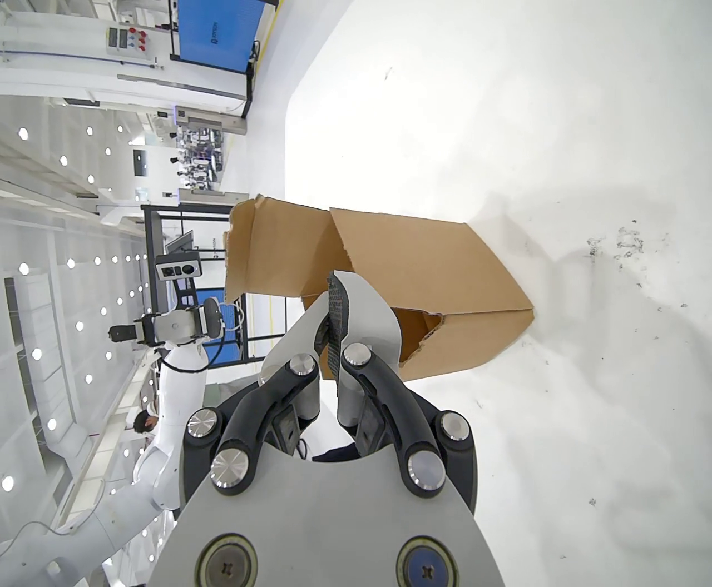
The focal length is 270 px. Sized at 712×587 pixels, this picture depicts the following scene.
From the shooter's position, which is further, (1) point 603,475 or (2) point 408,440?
(1) point 603,475

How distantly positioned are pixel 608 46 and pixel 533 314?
15.4 centimetres

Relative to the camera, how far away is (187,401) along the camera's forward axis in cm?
48.5

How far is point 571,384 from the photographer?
15.0 centimetres

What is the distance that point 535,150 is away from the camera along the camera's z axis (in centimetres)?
16.3

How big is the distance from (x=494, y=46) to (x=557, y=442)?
272mm

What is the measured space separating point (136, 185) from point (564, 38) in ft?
18.457

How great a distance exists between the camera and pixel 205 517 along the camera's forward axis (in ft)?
0.174

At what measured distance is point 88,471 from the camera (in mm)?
3562

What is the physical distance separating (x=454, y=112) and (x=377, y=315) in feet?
0.695

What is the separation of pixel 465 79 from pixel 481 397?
0.830ft

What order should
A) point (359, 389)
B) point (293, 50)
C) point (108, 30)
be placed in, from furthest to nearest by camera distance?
1. point (108, 30)
2. point (293, 50)
3. point (359, 389)

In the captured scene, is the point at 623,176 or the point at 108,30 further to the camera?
the point at 108,30

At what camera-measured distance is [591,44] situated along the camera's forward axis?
12.8cm

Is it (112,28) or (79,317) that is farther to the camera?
(79,317)

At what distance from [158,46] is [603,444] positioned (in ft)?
12.939

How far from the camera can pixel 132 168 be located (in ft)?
14.076

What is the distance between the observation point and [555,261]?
0.156 meters

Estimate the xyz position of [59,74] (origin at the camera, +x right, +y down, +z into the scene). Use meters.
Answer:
(-2.612, -1.953, 2.259)

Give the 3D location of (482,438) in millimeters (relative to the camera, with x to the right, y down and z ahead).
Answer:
(113, 124, 208)

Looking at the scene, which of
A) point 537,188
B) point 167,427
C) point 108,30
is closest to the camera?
point 537,188

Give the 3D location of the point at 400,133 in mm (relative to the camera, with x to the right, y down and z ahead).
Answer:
(62, -160, 282)

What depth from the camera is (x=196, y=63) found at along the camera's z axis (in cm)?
269.5
